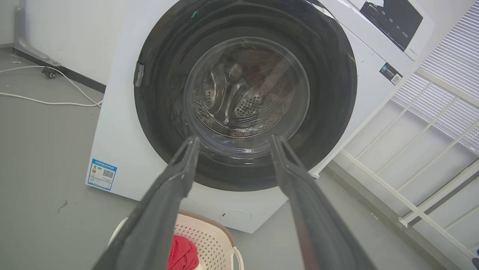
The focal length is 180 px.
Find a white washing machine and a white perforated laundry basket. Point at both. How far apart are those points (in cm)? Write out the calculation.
White washing machine: pixel (238, 70), depth ≈ 44.2 cm
White perforated laundry basket: pixel (208, 234), depth ≈ 54.2 cm
Gap across the image ≈ 46.4 cm
Depth gap = 54.2 - 44.2 = 10.0 cm
Total distance = sqrt(gap across the image^2 + depth gap^2) = sqrt(46.4^2 + 10.0^2) = 47.5 cm
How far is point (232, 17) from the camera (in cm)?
33.5
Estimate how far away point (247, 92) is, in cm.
47.9
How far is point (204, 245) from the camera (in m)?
0.55
